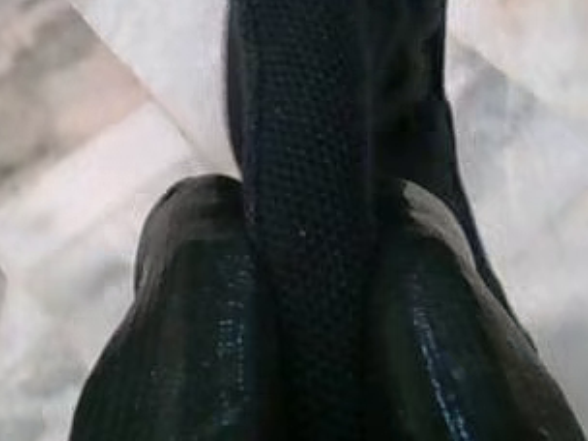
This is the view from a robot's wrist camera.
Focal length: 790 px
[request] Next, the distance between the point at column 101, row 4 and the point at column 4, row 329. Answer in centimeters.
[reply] 48.7 centimeters
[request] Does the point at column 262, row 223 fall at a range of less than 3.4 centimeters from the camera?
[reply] No
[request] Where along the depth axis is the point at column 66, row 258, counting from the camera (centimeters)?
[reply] 101.0 centimeters
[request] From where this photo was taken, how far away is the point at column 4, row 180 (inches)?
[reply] 42.7 inches
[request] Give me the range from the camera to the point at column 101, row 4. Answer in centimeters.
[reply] 112.5 centimeters
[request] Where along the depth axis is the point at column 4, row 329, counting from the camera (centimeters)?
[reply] 100.8 centimeters
